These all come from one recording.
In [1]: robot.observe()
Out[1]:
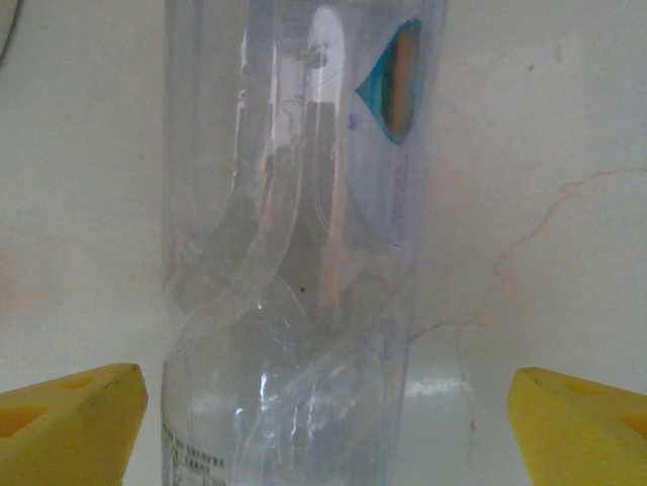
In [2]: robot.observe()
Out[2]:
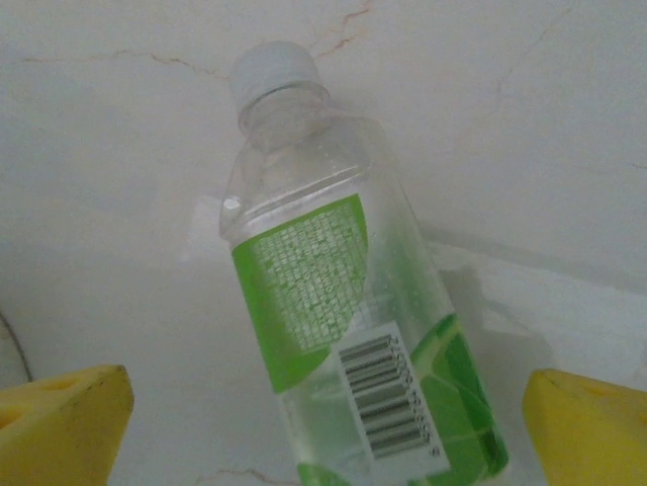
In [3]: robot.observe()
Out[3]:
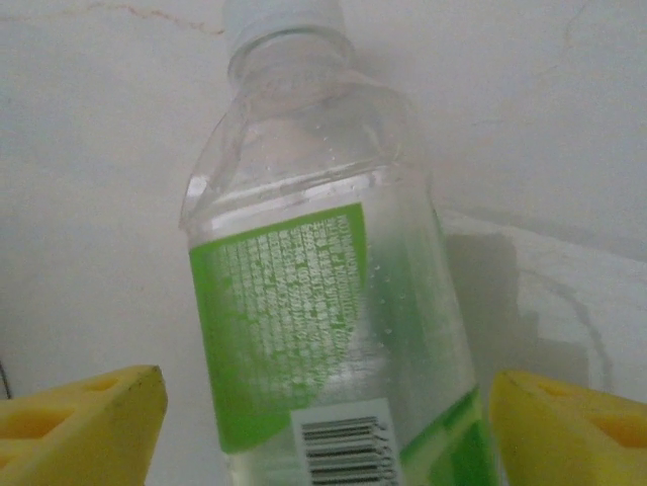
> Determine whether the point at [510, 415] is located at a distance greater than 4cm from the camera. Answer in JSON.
{"estimate": true}
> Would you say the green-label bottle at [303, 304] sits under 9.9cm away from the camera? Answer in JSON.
{"estimate": true}
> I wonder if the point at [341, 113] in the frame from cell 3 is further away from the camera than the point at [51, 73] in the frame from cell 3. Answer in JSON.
{"estimate": false}
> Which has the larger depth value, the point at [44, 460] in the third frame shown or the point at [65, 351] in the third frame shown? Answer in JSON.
{"estimate": "point at [65, 351] in the third frame shown"}
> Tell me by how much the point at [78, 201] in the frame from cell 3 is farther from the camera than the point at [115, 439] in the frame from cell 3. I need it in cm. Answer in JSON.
{"estimate_cm": 9.2}
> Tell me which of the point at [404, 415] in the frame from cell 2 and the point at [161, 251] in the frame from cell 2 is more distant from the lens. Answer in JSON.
{"estimate": "point at [161, 251] in the frame from cell 2"}
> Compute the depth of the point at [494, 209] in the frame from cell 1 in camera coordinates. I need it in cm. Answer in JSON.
{"estimate_cm": 10.9}
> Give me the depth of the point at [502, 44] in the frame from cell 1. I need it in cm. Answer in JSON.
{"estimate_cm": 10.2}
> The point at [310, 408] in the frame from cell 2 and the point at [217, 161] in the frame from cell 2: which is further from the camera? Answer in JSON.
{"estimate": "point at [217, 161] in the frame from cell 2"}
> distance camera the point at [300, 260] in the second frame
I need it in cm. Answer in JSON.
{"estimate_cm": 10.1}
